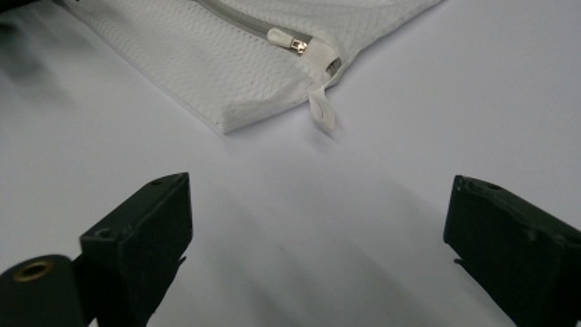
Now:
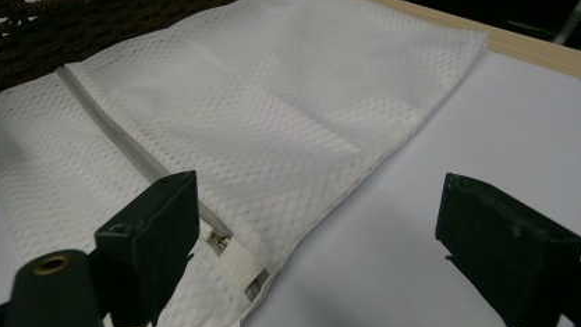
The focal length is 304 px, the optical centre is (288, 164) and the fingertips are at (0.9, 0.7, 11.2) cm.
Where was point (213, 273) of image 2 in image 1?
[297, 64]
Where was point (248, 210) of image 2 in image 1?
[323, 22]
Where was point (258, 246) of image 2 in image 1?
[333, 42]
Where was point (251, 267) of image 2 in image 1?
[329, 54]
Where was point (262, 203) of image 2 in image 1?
[334, 19]
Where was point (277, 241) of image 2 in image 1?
[347, 43]
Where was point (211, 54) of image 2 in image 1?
out of view
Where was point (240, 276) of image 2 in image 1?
[320, 61]
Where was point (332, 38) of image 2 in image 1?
out of view
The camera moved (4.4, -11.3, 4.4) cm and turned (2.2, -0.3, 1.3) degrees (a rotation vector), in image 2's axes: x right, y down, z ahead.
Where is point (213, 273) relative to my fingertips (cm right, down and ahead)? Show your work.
Match in image 1: (297, 64)
Lens distortion: small
Without the rotation = (297, 64) rotated by (-2.2, 0.3, -1.3) degrees = (296, 77)
Parallax in y = 77 - 273 = -196 px
Pixels from centre = 77 - 164 = -87 px
Depth = (focal length × move down - pixels from centre × move ahead) / parallax = (304 × (-11.3) - (-87) × 4.4) / (-196) = (-3435.2 - (-382.8)) / (-196) = -3052.4 / (-196) = 15.6 cm
Right of the camera = (x - centre x) × depth / focal length = (213 - 288) × 15.6 / 304 = -3.8 cm
Down from the camera = (y - centre y) × depth / focal length = (273 - 164) × 15.6 / 304 = 5.6 cm
From the fingertips = (right, down, depth) - fingertips = (-3.8, 5.6, 15.6) - (0.9, 0.7, 11.2) = (-4.7, 4.9, 4.4) cm
Between the fingers? no
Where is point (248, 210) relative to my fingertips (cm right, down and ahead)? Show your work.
Match in image 1: (323, 22)
Lens distortion: small
Without the rotation = (323, 22) rotated by (-2.2, 0.3, -1.3) degrees = (321, 35)
Parallax in y = 35 - 210 = -175 px
Pixels from centre = 35 - 164 = -129 px
Depth = (focal length × move down - pixels from centre × move ahead) / parallax = (304 × (-11.3) - (-129) × 4.4) / (-175) = (-3435.2 - (-567.6)) / (-175) = -2867.6 / (-175) = 16.4 cm
Right of the camera = (x - centre x) × depth / focal length = (248 - 288) × 16.4 / 304 = -2.2 cm
Down from the camera = (y - centre y) × depth / focal length = (210 - 164) × 16.4 / 304 = 2.5 cm
From the fingertips = (right, down, depth) - fingertips = (-2.2, 2.5, 16.4) - (0.9, 0.7, 11.2) = (-3.1, 1.8, 5.2) cm
Between the fingers? no
